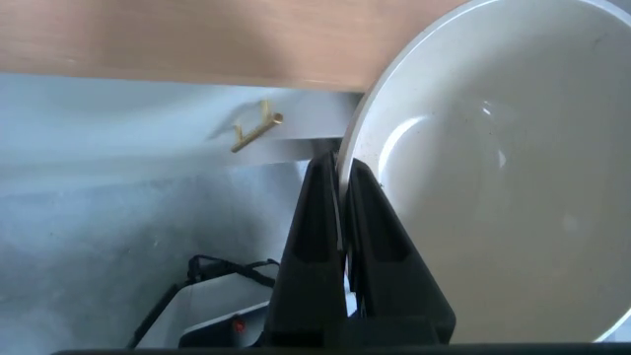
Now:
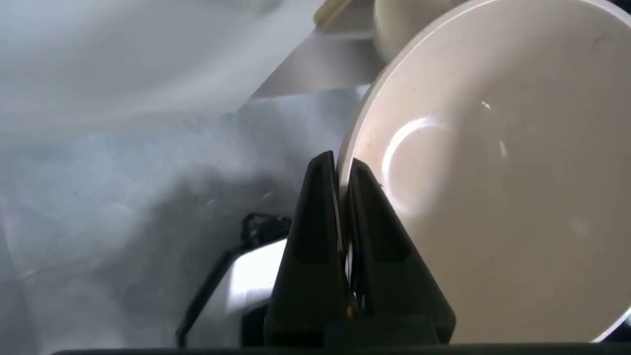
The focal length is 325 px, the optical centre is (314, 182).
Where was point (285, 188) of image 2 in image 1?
[229, 239]
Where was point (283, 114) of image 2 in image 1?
[233, 180]
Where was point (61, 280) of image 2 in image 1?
[22, 307]
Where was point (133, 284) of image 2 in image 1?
[86, 314]
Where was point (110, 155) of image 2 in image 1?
[87, 203]
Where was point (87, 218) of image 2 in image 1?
[57, 254]
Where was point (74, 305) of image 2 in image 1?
[29, 330]
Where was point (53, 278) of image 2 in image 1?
[16, 305]
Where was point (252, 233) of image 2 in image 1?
[196, 272]
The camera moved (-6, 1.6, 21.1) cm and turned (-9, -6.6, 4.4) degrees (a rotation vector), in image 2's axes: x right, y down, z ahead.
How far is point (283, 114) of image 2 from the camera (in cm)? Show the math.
Same point in image 1: (233, 180)
Lens distortion: small
Corrected for the turn = (233, 180) rotated by (9, 6.6, -4.4) degrees = (269, 134)
Parallax in y = 134 - 114 = 20 px
Pixels from centre = 134 - 182 = -48 px
Depth = (focal length · move down - pixels from centre · move ahead) / parallax = (325 · 1.6 - (-48) · 21.1) / 20 = (520 - (-1012.8)) / 20 = 1532.8 / 20 = 76.6 cm
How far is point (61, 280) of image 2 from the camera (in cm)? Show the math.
Same point in image 1: (22, 307)
Lens distortion: small
Corrected for the turn = (22, 307) rotated by (9, 6.6, -4.4) degrees = (102, 261)
Parallax in x = 102 - 61 = 41 px
Pixels from centre = 102 - 314 = -212 px
Depth = (focal length · move right - pixels from centre · move ahead) / parallax = (325 · (-6) - (-212) · 21.1) / 41 = (-1950 - (-4473.2)) / 41 = 2523.2 / 41 = 61.5 cm
